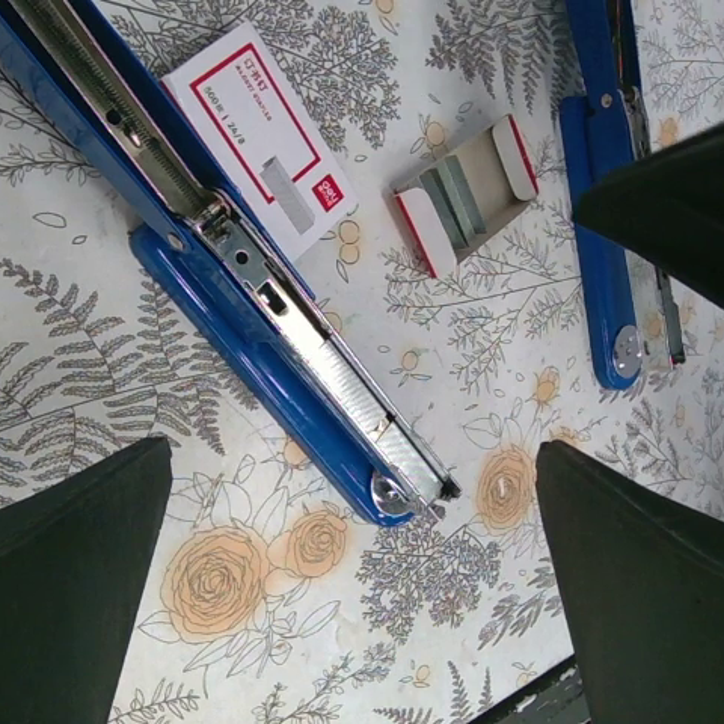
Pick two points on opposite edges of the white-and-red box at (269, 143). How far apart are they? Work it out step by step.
Physical span ≈ 6.7 cm
Edges: (204, 50), (329, 228)
Apparent span = √((329 - 204)² + (228 - 50)²) = 218 px
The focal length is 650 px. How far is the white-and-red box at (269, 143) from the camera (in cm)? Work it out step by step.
Depth = focal length × physical span / apparent span = 650 × 6.7 / 218 = 20.0 cm
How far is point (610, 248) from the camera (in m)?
0.319
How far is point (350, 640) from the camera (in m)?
0.261
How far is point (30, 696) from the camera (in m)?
0.086
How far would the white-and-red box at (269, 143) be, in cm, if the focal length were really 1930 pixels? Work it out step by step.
Depth = focal length × physical span / apparent span = 1930 × 6.7 / 218 = 59.3 cm
